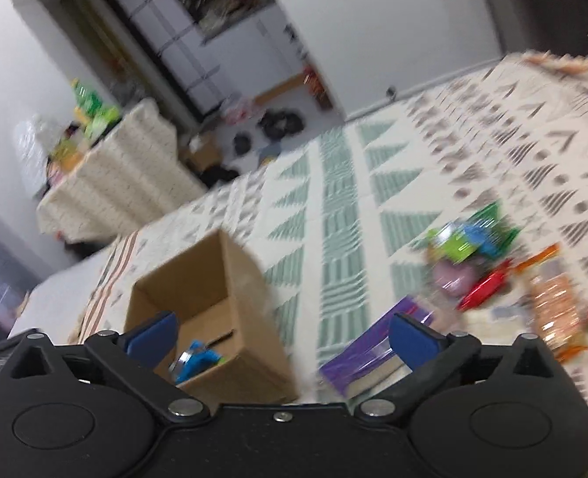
In this image, the depth of the box at (250,301) is roughly 0.308 m.
The distance from the purple packet at (366,362) to the blue packet at (197,360) is 0.203 m.
For the spot at pixel (435,214) versus the spot at pixel (197,83), closer to the camera is the spot at pixel (435,214).
Measured in 3D, the distance from the box at (250,301) to the spot at pixel (183,296) is 0.159 m.
Of the purple packet at (366,362) and the spot at pixel (368,95), the one nearer the lens is the purple packet at (366,362).
The blue packet at (197,360) has a depth from the camera of 0.349 m.
Going straight from the spot at pixel (342,233) to the spot at pixel (197,83) covers 3.240 m.
